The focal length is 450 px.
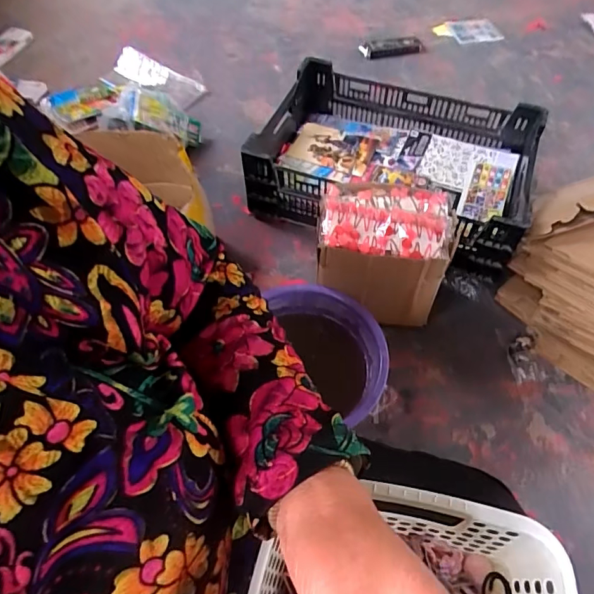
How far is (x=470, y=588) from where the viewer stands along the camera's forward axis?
1.089 feet

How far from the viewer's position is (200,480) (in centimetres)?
23.0

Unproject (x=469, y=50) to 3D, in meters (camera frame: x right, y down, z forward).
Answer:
(0.584, -0.831, 1.548)

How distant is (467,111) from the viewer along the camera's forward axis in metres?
1.096

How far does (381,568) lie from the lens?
19.0 centimetres

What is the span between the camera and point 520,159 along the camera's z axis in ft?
3.549

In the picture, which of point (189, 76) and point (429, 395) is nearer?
point (429, 395)

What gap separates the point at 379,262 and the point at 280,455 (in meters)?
0.584

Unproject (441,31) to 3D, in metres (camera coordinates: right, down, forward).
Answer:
(0.511, -0.928, 1.611)

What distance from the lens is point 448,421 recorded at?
793mm

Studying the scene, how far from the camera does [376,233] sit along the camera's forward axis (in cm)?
78.6

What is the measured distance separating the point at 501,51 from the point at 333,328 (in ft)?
3.860

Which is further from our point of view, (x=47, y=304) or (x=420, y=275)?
(x=420, y=275)

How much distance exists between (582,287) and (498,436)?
314mm

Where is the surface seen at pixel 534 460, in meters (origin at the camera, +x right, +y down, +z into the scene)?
(0.407, 0.280, 0.759)

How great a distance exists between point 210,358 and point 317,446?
0.092 m

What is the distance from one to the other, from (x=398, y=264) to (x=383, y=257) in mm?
30

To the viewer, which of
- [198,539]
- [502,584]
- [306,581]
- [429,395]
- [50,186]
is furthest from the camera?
[429,395]

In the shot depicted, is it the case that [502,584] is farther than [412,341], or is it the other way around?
[412,341]

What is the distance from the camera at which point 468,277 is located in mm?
995

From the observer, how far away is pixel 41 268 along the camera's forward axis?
0.182 metres

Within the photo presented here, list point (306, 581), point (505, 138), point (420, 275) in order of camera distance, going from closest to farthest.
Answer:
point (306, 581) → point (420, 275) → point (505, 138)

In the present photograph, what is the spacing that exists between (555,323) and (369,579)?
0.832 meters
